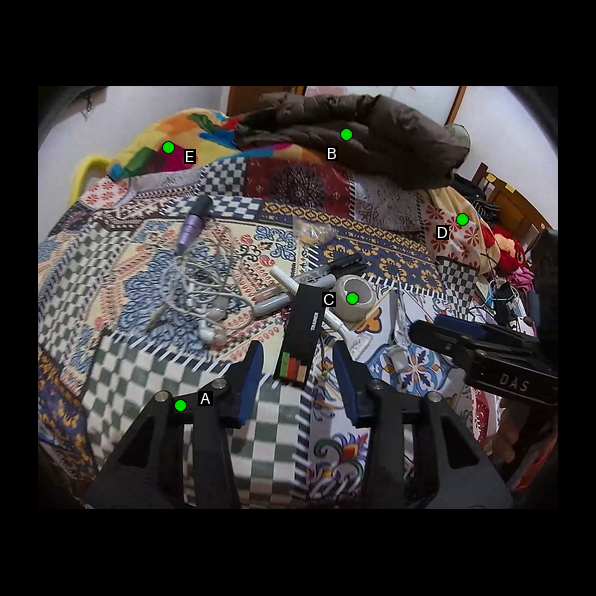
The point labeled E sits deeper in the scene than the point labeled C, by 155 mm.
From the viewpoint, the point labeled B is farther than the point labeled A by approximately 214 mm.
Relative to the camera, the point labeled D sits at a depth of 294 mm.
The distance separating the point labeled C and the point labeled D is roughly 363 mm.
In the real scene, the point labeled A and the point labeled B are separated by 434 mm, point to point.
